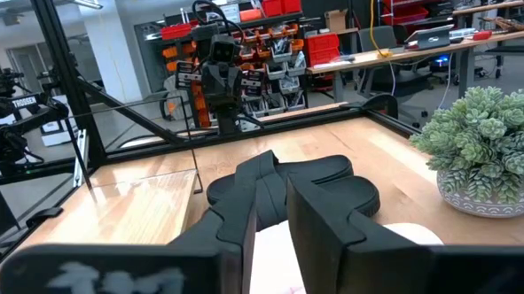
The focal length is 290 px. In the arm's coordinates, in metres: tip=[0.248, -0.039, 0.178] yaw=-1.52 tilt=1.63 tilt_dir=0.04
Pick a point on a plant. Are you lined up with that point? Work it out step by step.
Plant: at (472, 137)
Where the gripper would land, going straight down: below the image
Error right in the image ~ 0.219 m
Error up in the image ~ 0.185 m
Image right, in the arm's axes = (cos(yaw), sin(yaw)) = (cos(-1.52), sin(-1.52)) = (0.051, -0.999)
Image up, in the arm's axes = (-sin(yaw), cos(yaw)) = (0.999, 0.051)
Move = error right * image right + error up * image up = 0.219 * (0.051, -0.999) + 0.185 * (0.999, 0.051) = (0.196, -0.209) m
Goal = tip + move = (0.248, -0.039) + (0.196, -0.209) = (0.444, -0.248) m
Length of the move = sqrt(0.196**2 + (-0.209)**2) = 0.287 m
Lined up (within 0.02 m)? 0.287 >= 0.02, so no
